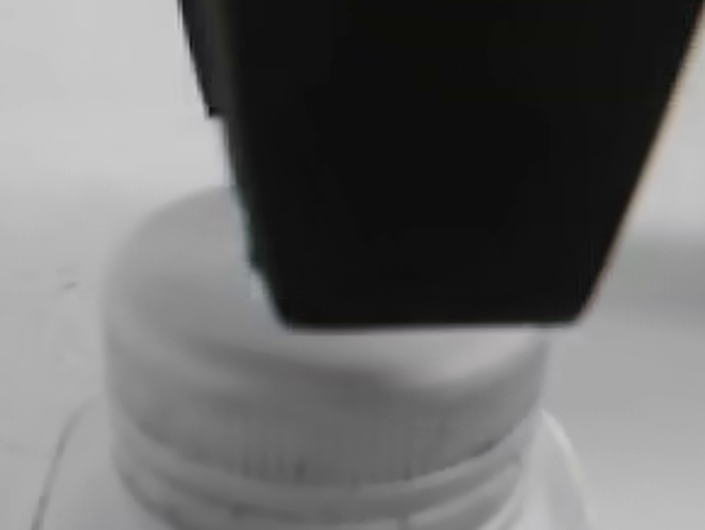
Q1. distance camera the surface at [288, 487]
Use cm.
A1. ~8.9 cm

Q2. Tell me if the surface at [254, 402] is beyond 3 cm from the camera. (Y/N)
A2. Y

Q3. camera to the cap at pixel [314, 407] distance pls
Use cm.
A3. ~8.6 cm

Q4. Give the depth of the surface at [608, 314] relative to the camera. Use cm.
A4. ~33.8 cm

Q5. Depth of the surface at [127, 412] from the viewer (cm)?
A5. ~9.4 cm

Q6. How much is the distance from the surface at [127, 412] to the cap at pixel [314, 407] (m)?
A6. ~0.017 m

